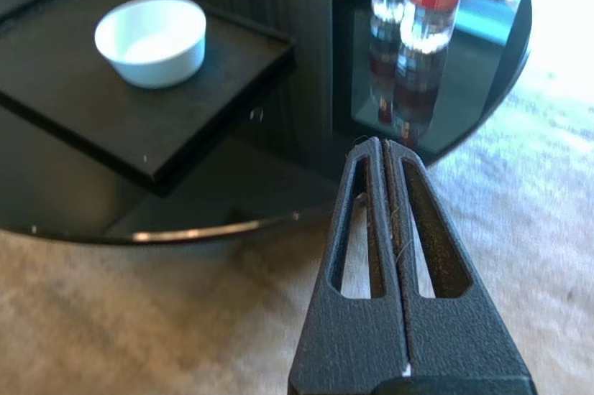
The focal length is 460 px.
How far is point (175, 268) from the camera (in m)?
0.86
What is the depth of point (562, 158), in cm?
105.0
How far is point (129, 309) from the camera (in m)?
0.81
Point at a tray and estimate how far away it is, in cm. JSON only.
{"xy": [36, 62], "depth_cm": 54.2}
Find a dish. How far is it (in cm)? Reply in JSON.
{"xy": [151, 39], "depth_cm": 56.5}
